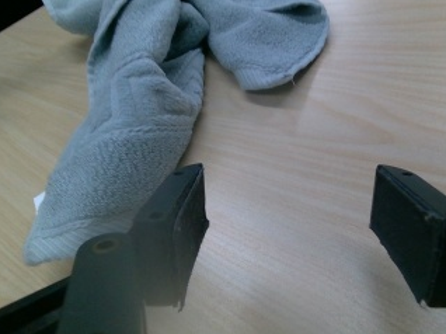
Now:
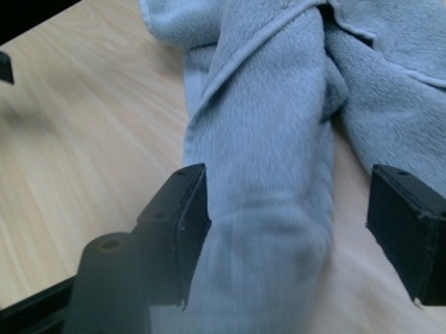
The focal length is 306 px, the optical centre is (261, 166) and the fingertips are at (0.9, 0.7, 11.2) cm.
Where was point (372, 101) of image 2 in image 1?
[223, 25]
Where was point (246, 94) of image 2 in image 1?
[126, 29]
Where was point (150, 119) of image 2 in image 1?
[69, 91]
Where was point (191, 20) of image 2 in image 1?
[89, 7]
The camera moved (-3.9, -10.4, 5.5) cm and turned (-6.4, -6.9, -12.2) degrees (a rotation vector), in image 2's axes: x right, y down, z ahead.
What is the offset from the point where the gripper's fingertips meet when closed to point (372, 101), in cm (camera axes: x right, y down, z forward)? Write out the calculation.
In image 1: (223, 25)
Lens distortion: small
Corrected for the turn = (223, 25) rotated by (6.4, 6.9, 12.2) degrees = (295, -20)
Parallax in y = -20 - 101 = -121 px
Pixels from centre = -20 - 166 = -186 px
Depth = (focal length × move down - pixels from centre × move ahead) / parallax = (306 × (-10.4) - (-186) × 5.5) / (-121) = (-3182.4 - (-1023)) / (-121) = -2159.4 / (-121) = 17.8 cm
Right of the camera = (x - centre x) × depth / focal length = (372 - 261) × 17.8 / 306 = 6.5 cm
Down from the camera = (y - centre y) × depth / focal length = (101 - 166) × 17.8 / 306 = -3.8 cm
From the fingertips = (right, down, depth) - fingertips = (6.5, -3.8, 17.8) - (0.9, 0.7, 11.2) = (5.6, -4.5, 6.6) cm
Between the fingers? no
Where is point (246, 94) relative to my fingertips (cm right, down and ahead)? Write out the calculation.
In image 1: (126, 29)
Lens distortion: small
Corrected for the turn = (126, 29) rotated by (6.4, 6.9, 12.2) degrees = (197, -30)
Parallax in y = -30 - 94 = -124 px
Pixels from centre = -30 - 166 = -196 px
Depth = (focal length × move down - pixels from centre × move ahead) / parallax = (306 × (-10.4) - (-196) × 5.5) / (-124) = (-3182.4 - (-1078)) / (-124) = -2104.4 / (-124) = 17.0 cm
Right of the camera = (x - centre x) × depth / focal length = (246 - 261) × 17.0 / 306 = -0.8 cm
Down from the camera = (y - centre y) × depth / focal length = (94 - 166) × 17.0 / 306 = -4.0 cm
From the fingertips = (right, down, depth) - fingertips = (-0.8, -4.0, 17.0) - (0.9, 0.7, 11.2) = (-1.7, -4.7, 5.8) cm
Between the fingers? no
